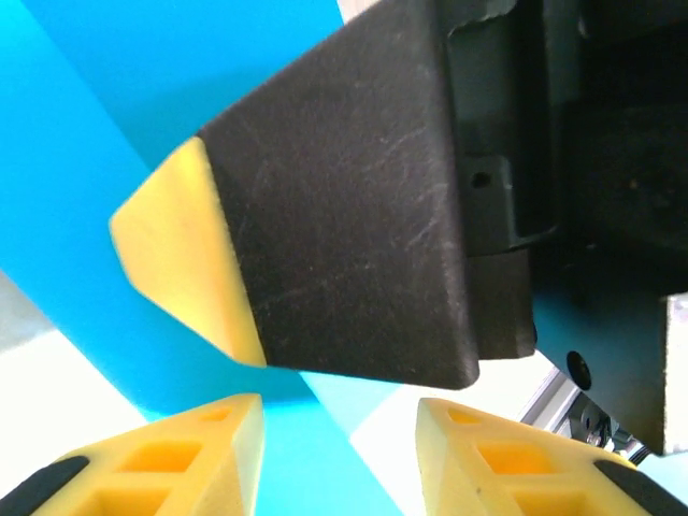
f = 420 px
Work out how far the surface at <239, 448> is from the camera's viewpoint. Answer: 7.4 cm
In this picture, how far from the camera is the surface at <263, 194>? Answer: 5.6 cm
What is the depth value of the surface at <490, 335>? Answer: 6.6 cm
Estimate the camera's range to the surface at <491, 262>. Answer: 6.1 cm
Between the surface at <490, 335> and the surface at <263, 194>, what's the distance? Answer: 4.1 cm
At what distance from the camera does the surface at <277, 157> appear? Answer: 5.4 cm
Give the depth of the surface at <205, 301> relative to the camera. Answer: 6.5 cm
